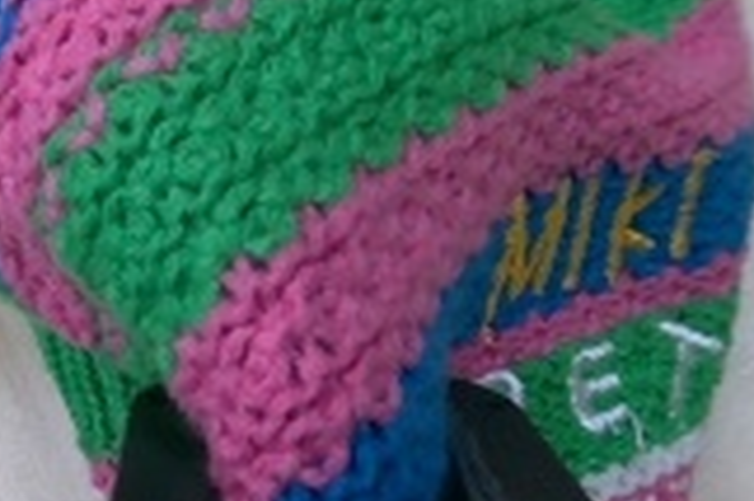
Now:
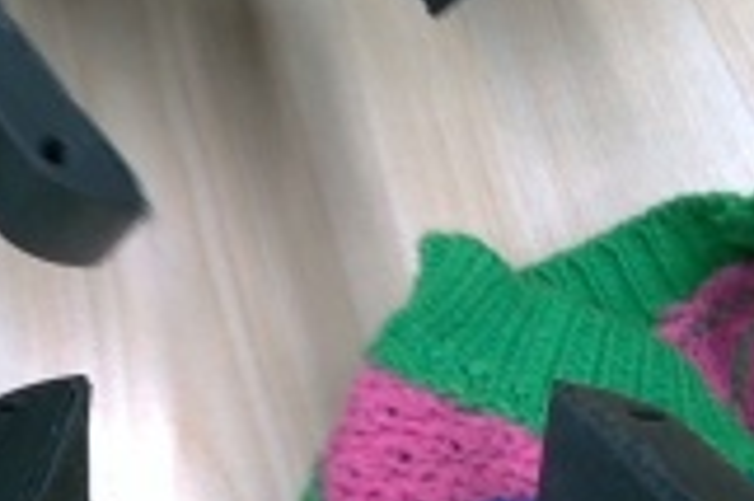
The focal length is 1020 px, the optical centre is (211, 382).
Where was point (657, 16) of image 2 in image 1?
out of view
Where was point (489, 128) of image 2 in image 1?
out of view
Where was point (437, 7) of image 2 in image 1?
moved
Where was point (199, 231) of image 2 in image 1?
out of view
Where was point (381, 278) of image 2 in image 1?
out of view
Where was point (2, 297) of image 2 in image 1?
out of view
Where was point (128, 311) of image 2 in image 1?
out of view
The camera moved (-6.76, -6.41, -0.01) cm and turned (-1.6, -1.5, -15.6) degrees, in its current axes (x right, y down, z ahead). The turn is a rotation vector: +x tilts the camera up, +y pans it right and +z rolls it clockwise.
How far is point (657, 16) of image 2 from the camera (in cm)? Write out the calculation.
Same point in image 1: out of view, so can't triangulate
Depth ≈ 20.8 cm
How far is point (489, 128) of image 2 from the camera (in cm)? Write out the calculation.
Same point in image 1: out of view, so can't triangulate
Depth ≈ 20.7 cm
